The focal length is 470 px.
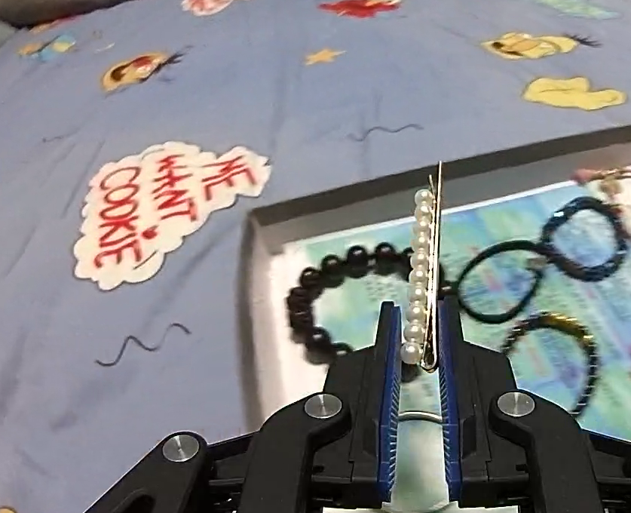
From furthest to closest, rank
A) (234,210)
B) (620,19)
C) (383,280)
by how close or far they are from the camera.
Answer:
1. (620,19)
2. (234,210)
3. (383,280)

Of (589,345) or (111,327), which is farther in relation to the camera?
(111,327)

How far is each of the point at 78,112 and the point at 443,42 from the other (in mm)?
436

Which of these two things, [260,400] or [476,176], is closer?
[260,400]

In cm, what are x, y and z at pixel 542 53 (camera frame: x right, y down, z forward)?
(24.8, -22.6, 43.8)

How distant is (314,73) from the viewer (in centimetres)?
45.6

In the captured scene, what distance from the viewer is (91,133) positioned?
42.3 cm

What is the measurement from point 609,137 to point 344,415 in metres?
0.282

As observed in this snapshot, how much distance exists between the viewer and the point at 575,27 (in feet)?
1.630

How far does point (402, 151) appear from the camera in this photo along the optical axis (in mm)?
328

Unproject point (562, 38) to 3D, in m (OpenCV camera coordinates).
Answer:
(0.299, -0.272, 0.472)

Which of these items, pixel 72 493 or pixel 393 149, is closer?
pixel 72 493

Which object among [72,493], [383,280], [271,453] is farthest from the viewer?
[383,280]

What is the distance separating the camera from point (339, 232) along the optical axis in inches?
10.77

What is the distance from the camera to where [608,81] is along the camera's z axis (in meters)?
0.375

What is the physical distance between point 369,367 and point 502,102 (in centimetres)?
34.7

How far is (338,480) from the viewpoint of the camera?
66mm

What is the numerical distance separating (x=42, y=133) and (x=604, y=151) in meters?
0.538

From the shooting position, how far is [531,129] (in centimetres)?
32.7

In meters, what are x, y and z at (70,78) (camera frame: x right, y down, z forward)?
(-0.356, -0.228, 0.551)

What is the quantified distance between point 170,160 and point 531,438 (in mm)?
349

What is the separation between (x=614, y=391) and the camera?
17.2 centimetres

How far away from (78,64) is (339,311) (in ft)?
1.951
